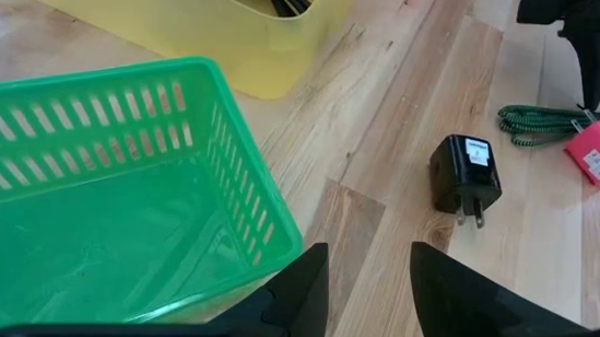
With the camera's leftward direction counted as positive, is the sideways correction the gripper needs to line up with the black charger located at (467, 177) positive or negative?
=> negative
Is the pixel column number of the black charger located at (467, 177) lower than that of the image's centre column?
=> no
